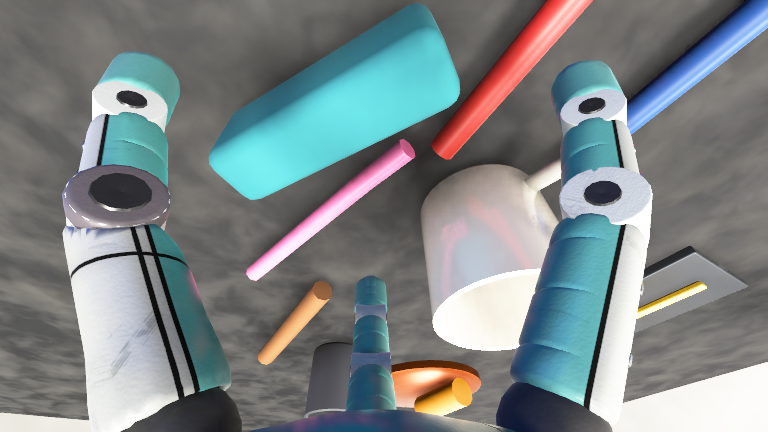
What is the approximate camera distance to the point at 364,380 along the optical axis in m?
0.108

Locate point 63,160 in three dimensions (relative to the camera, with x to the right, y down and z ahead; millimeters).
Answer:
(-201, -35, 205)

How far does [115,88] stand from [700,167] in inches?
12.43

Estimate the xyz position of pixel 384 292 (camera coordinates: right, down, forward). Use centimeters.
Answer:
(0.0, 3.7, 15.8)

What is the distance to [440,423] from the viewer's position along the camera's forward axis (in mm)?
37

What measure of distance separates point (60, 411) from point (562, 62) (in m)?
0.872

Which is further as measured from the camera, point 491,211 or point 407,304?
point 407,304

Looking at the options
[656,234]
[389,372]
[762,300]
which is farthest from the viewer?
[762,300]

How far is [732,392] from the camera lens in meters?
2.277

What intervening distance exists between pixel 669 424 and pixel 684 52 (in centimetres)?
352.0

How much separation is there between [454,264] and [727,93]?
7.31 inches

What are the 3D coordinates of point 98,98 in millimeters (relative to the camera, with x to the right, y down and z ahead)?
(-60, -25, 69)

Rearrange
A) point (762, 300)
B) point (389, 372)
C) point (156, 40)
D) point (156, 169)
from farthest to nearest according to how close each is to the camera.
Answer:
point (762, 300)
point (156, 40)
point (389, 372)
point (156, 169)

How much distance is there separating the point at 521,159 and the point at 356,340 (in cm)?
15.7

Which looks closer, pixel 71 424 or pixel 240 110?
pixel 240 110

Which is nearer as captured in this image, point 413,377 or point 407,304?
point 407,304

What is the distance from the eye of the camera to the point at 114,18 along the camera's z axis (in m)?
0.151

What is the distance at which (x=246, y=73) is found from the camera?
0.170m

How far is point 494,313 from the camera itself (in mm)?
227

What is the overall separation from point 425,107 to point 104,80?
3.97 inches

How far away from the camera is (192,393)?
0.149ft

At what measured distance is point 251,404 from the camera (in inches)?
22.38

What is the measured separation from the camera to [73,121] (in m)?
0.186
